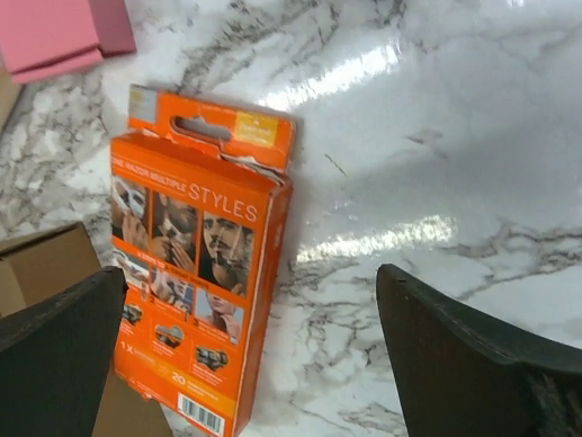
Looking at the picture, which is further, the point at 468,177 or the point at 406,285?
the point at 468,177

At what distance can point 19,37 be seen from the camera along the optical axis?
9.11 inches

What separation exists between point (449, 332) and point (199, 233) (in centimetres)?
15.3

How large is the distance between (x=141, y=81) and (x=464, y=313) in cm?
20.7

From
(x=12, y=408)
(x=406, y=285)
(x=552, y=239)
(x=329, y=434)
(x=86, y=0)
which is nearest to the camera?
(x=12, y=408)

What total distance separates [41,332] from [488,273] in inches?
6.62

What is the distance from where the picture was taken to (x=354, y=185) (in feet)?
0.67

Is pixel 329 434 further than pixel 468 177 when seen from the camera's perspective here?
Yes

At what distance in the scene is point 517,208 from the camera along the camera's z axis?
176 millimetres

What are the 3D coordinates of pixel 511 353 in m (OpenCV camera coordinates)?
(0.037, 0.022, 0.075)

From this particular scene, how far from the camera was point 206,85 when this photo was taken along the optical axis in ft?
0.72

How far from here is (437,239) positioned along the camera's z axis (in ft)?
0.64

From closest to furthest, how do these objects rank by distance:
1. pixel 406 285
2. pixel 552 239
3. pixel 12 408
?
pixel 12 408, pixel 406 285, pixel 552 239

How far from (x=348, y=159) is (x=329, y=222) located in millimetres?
33

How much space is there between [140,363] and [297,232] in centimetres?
14.7

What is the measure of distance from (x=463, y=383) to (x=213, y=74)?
0.18m

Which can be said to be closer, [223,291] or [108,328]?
[108,328]

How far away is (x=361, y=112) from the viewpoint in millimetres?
190

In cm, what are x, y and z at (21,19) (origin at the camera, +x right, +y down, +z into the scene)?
(-14.4, -10.6, 22.6)

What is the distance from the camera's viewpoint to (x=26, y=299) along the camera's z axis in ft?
0.88

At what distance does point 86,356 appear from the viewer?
0.372 ft

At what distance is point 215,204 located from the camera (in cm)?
21.1

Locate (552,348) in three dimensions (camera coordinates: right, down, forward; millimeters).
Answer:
(46, 23, 80)
